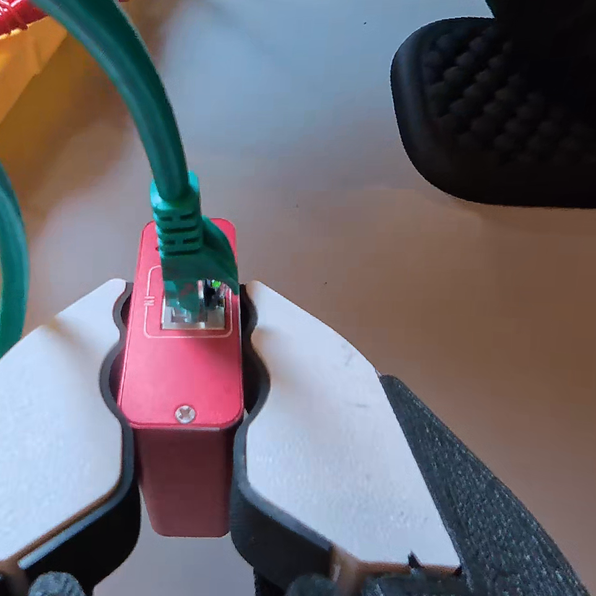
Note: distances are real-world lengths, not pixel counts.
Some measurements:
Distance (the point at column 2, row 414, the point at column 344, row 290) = 225 millimeters.
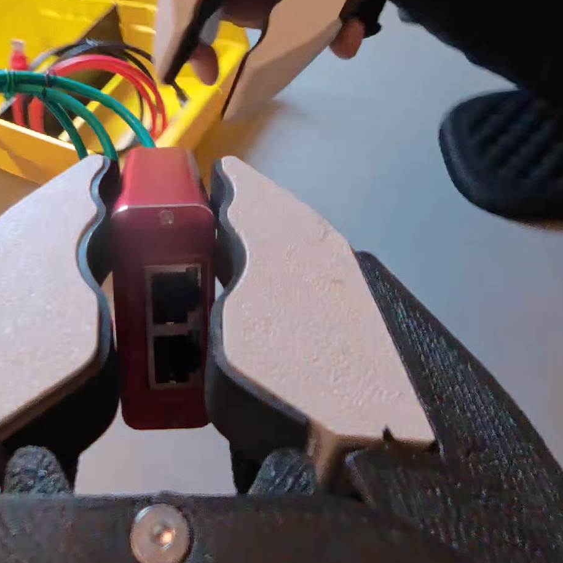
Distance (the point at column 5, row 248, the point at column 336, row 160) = 378 millimeters.
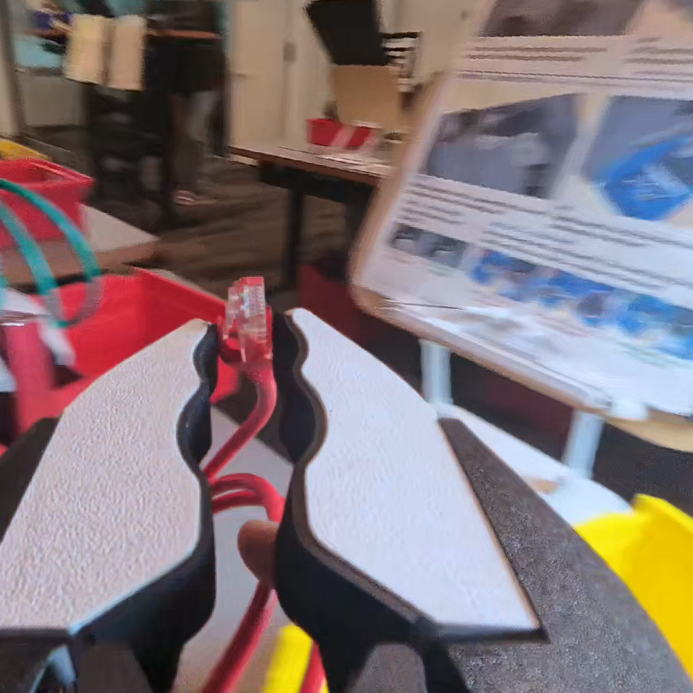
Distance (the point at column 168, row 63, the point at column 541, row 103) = 3535 millimeters.
